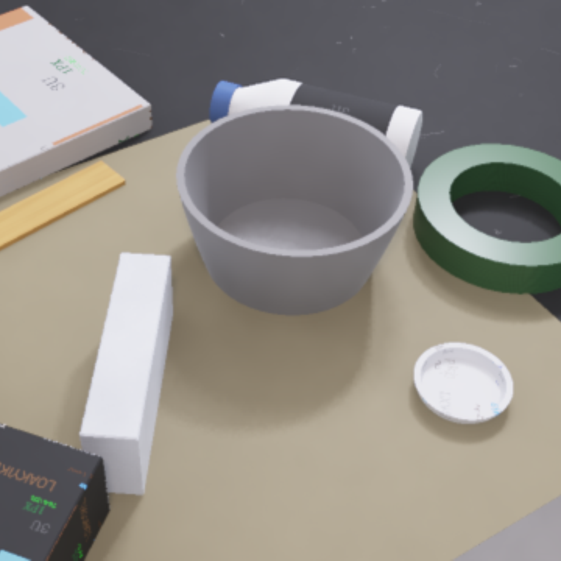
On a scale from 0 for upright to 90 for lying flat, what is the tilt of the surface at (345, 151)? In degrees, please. 13
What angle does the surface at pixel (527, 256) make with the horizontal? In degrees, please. 1
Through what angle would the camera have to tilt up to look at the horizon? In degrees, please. 46
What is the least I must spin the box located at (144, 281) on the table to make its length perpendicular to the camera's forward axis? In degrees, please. 88
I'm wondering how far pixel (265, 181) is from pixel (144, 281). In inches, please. 5.7
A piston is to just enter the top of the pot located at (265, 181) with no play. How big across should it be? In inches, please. 4.9
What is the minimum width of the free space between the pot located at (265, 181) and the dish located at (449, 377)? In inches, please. 2.2
